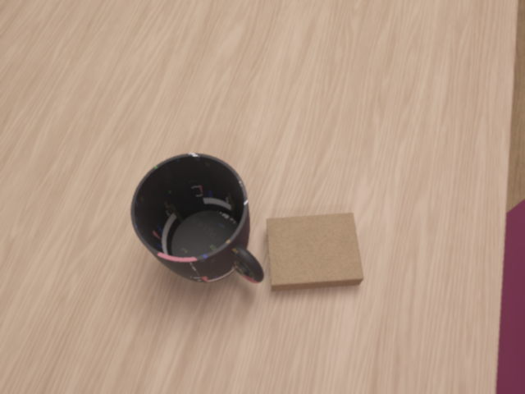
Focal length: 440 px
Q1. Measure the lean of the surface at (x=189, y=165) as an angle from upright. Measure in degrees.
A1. 0

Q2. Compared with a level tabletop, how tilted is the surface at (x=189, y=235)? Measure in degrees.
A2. 0

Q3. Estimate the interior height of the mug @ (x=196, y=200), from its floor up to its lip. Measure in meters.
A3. 0.102

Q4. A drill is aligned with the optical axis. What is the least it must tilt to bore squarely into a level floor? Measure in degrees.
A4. 24

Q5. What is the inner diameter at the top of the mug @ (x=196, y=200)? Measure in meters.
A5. 0.089

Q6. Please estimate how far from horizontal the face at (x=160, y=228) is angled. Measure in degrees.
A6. 84

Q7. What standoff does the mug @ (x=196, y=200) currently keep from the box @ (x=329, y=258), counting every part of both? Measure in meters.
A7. 0.011

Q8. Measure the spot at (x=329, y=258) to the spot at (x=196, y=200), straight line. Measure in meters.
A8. 0.144

